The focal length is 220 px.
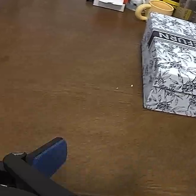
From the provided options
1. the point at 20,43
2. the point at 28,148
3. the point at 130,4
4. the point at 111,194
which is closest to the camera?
the point at 111,194

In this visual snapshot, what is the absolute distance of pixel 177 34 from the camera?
0.489 m

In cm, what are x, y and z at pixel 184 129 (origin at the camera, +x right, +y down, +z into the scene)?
(17.2, 6.6, 42.1)

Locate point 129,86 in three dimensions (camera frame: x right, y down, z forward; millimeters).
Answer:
(70, -25, 489)

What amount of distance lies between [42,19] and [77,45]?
173 mm

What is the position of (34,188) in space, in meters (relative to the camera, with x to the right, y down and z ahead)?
(-0.023, 0.031, 0.071)

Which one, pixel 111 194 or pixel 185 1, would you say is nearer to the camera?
pixel 111 194

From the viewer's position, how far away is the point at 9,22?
60.7 cm

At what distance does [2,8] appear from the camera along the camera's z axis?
66.6cm

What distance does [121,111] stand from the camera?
433 mm

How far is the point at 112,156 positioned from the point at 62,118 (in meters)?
0.114

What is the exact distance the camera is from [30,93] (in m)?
0.431

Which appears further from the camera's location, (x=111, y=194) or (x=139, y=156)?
(x=139, y=156)

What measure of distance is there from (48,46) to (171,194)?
1.452 ft

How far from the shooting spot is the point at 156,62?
40.4cm

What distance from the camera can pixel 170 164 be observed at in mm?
361

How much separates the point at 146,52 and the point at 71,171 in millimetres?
343

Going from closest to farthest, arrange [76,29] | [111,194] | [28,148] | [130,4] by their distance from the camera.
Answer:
[111,194] → [28,148] → [76,29] → [130,4]

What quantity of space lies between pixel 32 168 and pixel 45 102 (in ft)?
1.125

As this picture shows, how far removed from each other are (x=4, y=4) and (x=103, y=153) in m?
0.630

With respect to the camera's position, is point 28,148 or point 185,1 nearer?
point 28,148

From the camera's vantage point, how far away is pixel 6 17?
0.628 meters

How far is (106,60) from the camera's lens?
0.544m
